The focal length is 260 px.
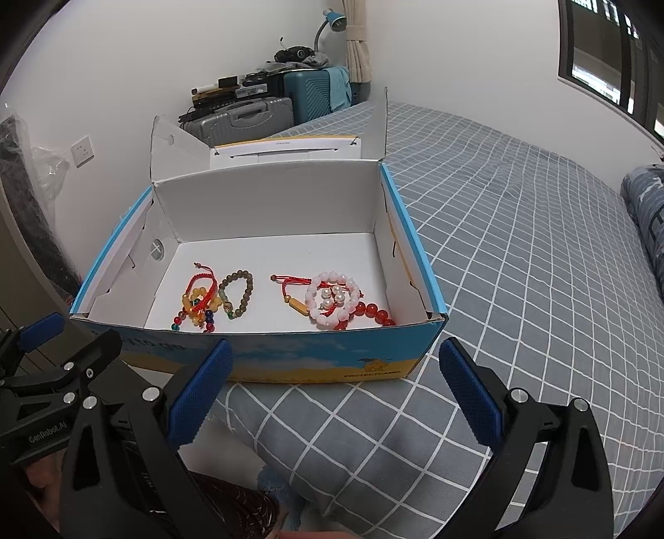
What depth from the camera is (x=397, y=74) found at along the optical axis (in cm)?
100.4

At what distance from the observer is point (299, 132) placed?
848mm

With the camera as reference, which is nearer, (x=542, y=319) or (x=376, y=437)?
(x=376, y=437)

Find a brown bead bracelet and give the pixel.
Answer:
(237, 292)

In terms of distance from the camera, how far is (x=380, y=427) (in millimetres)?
193

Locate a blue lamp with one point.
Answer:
[332, 18]

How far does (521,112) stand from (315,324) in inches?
48.37

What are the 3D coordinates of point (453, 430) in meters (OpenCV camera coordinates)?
(0.105, 0.147, 0.183)

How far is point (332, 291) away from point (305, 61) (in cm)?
117.9

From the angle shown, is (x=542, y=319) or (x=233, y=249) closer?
(x=542, y=319)

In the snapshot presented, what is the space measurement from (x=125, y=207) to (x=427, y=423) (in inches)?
46.57

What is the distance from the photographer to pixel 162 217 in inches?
12.52

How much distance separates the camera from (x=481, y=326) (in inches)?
10.43

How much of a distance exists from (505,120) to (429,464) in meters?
1.275

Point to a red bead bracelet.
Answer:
(375, 313)

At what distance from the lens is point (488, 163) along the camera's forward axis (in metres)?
0.702

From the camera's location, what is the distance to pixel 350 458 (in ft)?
0.572

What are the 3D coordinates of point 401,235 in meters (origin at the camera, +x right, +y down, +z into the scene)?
(0.057, -0.031, 0.226)

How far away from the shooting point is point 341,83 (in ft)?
3.313

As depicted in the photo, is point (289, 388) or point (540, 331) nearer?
point (289, 388)

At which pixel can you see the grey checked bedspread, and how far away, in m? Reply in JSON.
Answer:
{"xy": [518, 231], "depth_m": 0.422}
